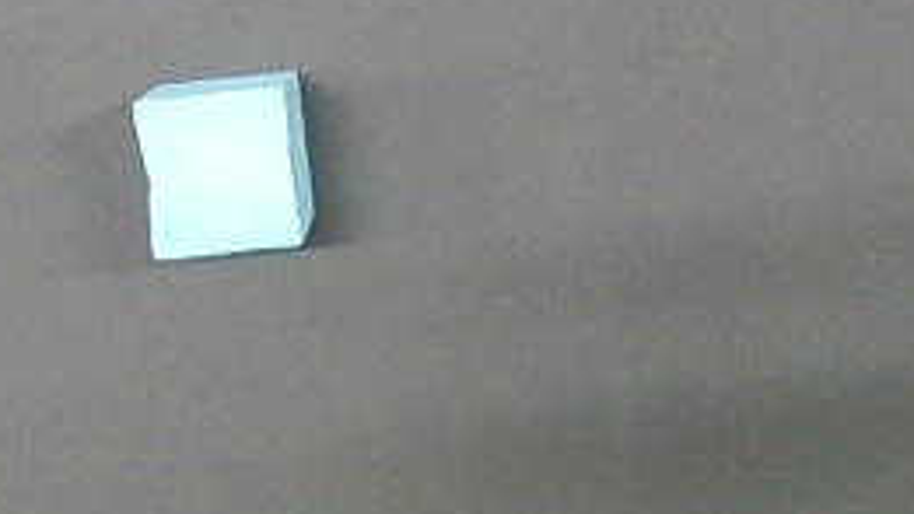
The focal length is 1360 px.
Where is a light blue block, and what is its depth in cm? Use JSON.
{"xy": [222, 138], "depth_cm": 51.6}
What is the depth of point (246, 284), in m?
0.58
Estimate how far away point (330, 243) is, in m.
0.58
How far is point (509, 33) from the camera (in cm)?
55.2
